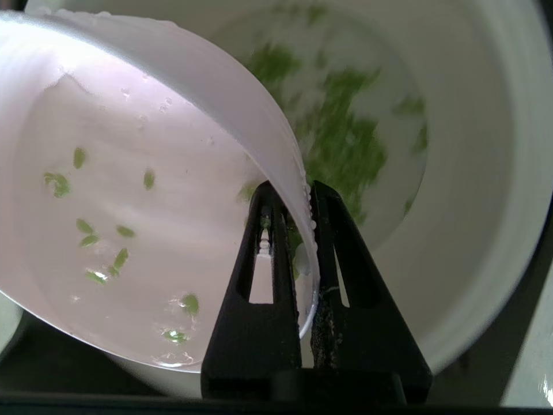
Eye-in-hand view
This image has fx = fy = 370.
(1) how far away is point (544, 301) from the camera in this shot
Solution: ~12 inches
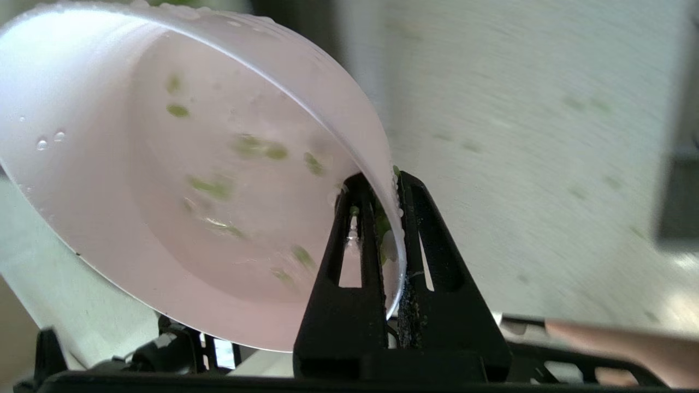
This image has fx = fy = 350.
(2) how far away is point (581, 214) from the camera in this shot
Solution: ~14 inches
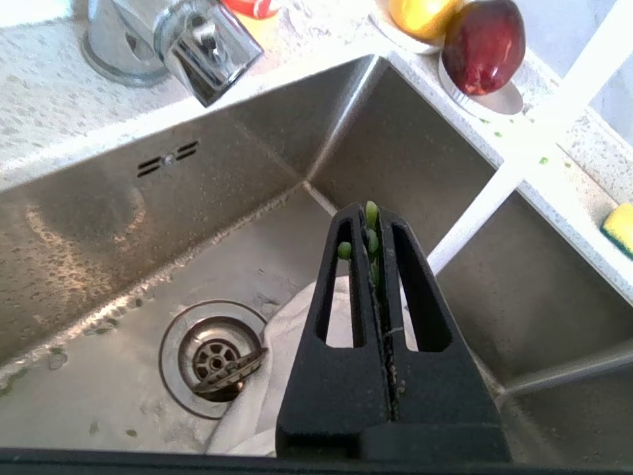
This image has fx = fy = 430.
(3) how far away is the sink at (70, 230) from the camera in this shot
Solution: ~12 inches
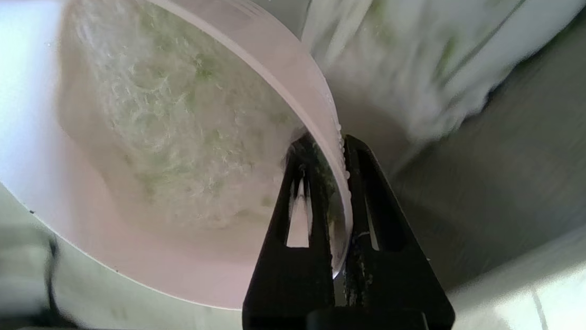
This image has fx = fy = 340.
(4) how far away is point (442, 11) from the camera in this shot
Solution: ~12 inches
